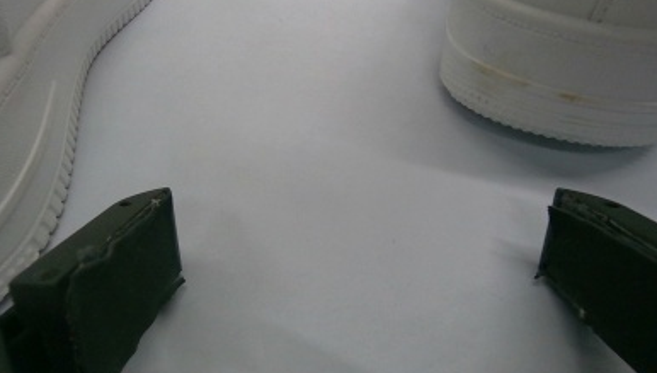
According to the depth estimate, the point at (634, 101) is 10 cm from the camera.
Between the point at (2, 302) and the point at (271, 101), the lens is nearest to the point at (2, 302).
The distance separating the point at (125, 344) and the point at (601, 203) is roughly 9 cm.
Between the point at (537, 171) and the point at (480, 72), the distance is 4 cm.
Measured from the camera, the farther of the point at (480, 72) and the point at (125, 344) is the point at (480, 72).
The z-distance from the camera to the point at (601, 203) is 7 cm.
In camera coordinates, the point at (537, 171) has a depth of 12 cm.
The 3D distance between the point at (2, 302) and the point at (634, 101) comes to 17 cm.
